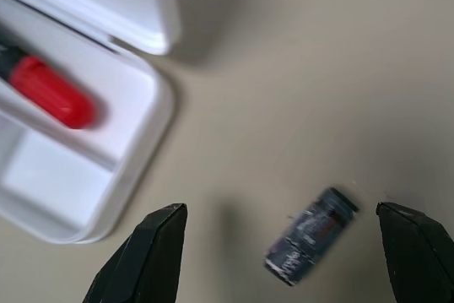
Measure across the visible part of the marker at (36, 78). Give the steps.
Physical size: about 1.6 cm
Edges: (24, 95), (47, 65)
Apparent size = sqrt((47 - 24)^2 + (95 - 65)^2) = 38 px
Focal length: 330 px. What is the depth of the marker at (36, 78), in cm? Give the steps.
Distance from the camera = focal length * physical size / apparent size = 330 * 1.6 / 38 = 13.9 cm
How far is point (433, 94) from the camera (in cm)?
13.8
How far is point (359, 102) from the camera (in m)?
0.141
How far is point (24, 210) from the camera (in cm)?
14.8
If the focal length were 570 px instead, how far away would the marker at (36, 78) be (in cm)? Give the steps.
Distance from the camera = focal length * physical size / apparent size = 570 * 1.6 / 38 = 24.0 cm
